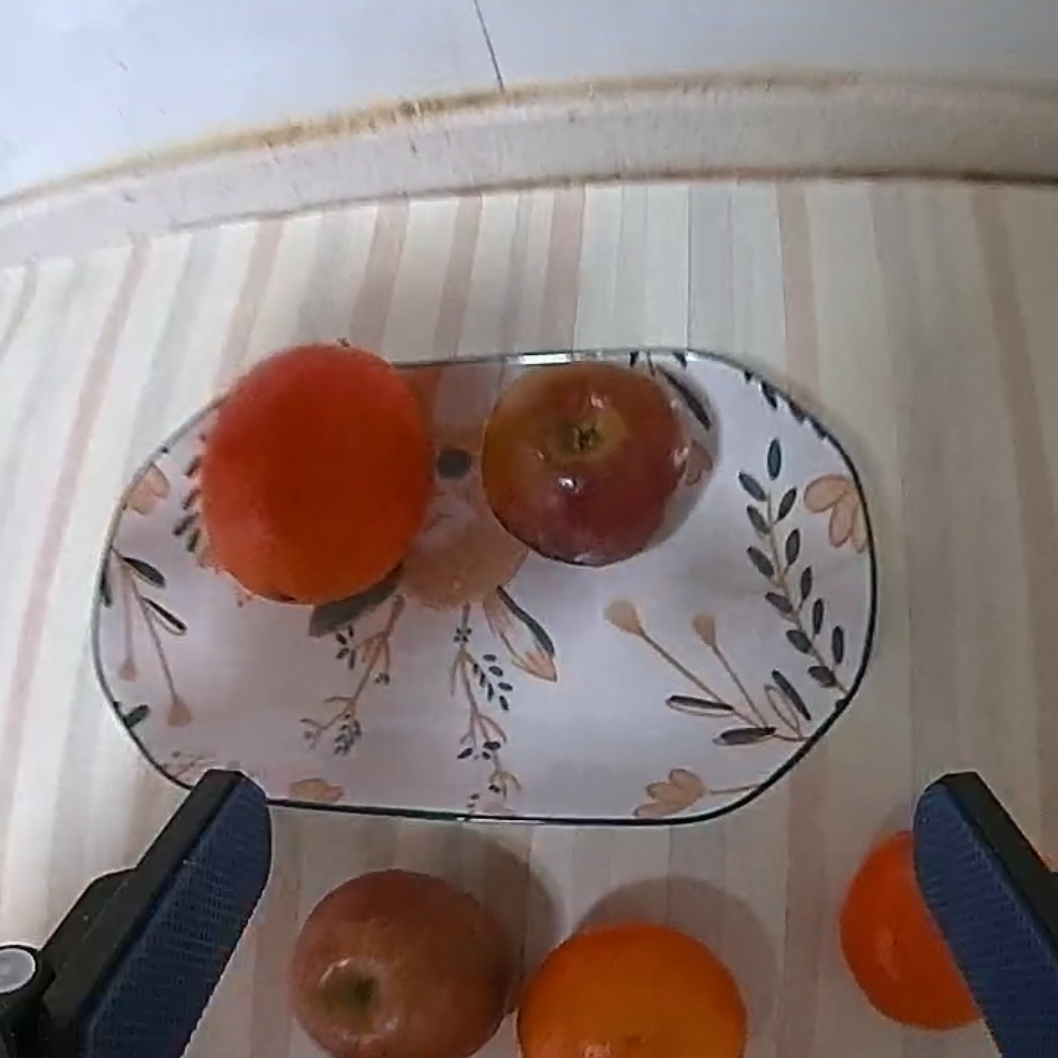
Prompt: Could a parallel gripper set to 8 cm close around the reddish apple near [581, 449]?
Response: yes

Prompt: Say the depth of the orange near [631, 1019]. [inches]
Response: 8.4 in

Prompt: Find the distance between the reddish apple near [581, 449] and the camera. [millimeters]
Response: 259 mm

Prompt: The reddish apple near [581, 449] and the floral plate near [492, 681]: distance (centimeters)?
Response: 8.7 cm

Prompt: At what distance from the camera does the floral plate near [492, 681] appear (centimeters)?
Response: 29.6 cm

